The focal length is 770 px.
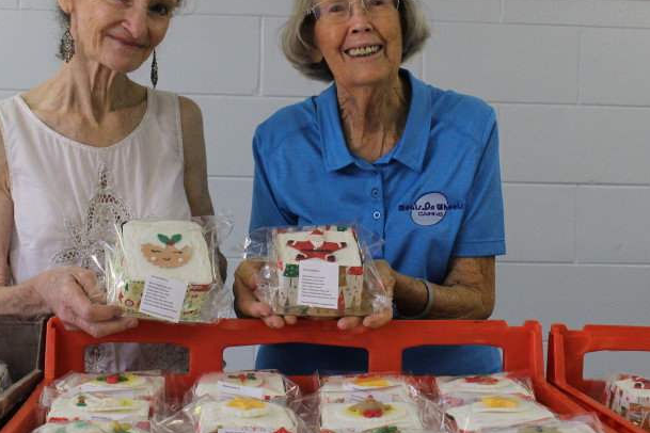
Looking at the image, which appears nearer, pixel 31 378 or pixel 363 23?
pixel 31 378

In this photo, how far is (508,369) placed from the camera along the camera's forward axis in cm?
118

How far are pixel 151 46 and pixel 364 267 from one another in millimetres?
743

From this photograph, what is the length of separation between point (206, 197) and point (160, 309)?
79 centimetres

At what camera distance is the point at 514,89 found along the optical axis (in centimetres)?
274

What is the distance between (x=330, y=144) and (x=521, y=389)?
0.72 meters

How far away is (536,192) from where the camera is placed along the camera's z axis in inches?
109

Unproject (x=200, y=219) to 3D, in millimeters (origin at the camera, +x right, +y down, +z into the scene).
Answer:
(-204, 4, 1256)

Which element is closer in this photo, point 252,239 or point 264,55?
point 252,239

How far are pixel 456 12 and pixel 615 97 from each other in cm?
65

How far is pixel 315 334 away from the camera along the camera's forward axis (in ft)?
3.89

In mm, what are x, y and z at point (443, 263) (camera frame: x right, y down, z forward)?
(246, 98, 1632)

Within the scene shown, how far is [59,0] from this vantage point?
1.66m

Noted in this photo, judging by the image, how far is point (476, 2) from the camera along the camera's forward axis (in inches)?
106

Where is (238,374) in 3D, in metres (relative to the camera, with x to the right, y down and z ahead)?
(-0.12, 0.23, 1.11)

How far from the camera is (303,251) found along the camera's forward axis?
3.87 feet

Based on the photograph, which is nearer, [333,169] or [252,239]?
[252,239]

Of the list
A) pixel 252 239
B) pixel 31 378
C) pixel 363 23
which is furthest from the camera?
pixel 363 23

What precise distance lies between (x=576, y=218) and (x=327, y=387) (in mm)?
1934

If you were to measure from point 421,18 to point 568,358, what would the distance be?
877mm

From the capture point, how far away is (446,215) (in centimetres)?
162

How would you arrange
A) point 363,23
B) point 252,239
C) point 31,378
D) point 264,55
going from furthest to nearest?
point 264,55 → point 363,23 → point 252,239 → point 31,378

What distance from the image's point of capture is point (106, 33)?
1.58 meters
